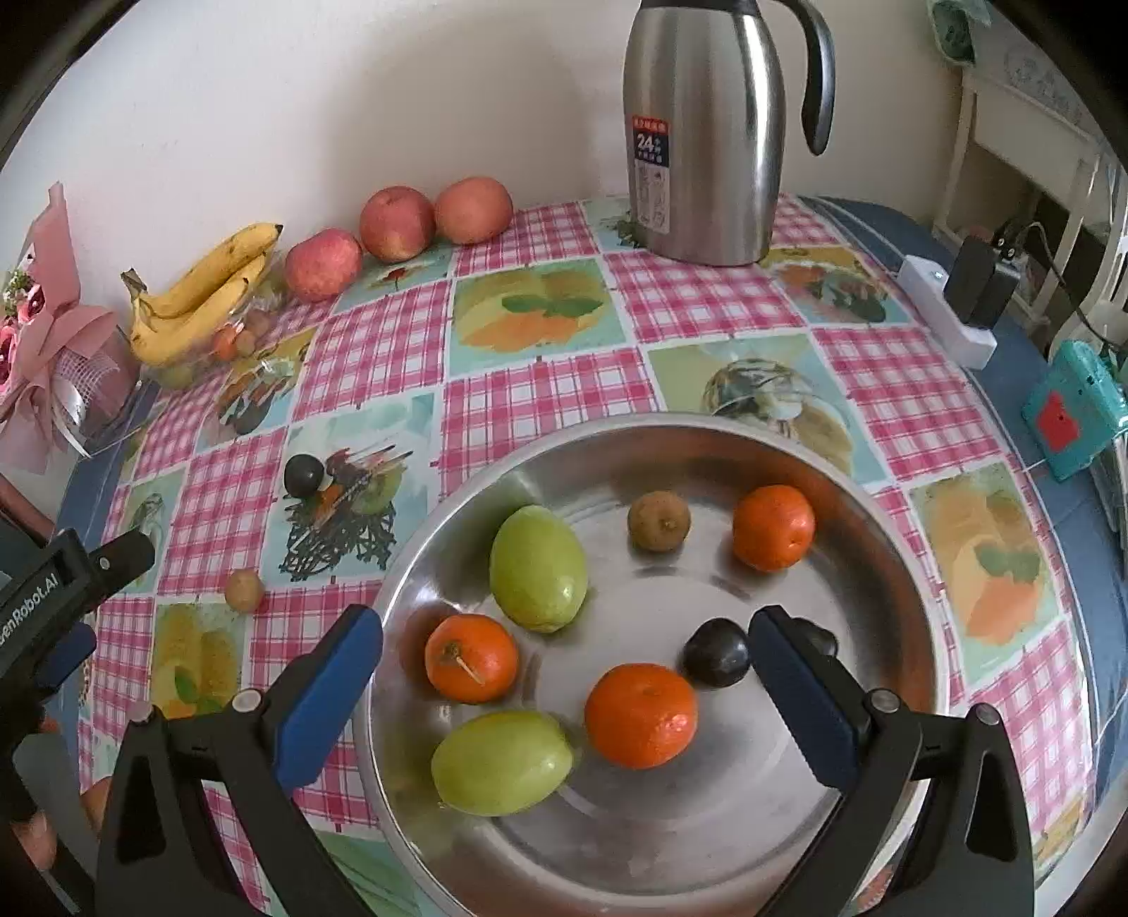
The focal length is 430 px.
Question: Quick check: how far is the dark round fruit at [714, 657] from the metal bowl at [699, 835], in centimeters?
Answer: 8

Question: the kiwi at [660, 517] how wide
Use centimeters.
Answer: 3

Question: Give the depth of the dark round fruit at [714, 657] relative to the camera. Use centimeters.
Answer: 14

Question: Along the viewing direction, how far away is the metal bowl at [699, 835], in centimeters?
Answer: 12

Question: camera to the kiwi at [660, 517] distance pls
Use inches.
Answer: 7

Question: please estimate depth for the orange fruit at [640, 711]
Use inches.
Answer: 5

